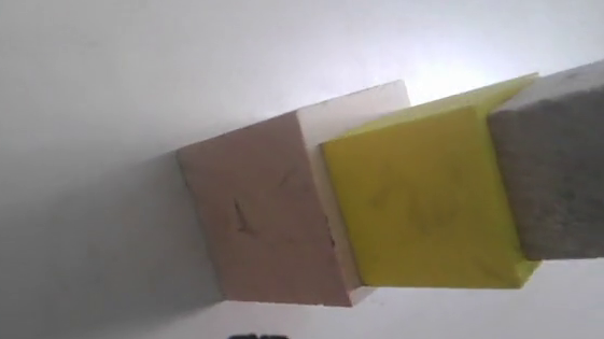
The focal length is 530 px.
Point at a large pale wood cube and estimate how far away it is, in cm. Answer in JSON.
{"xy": [257, 178], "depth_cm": 22.5}
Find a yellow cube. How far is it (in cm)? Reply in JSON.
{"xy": [416, 177], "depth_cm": 18.2}
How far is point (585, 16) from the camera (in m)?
0.71
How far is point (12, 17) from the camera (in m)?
0.21
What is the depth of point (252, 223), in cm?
23.7
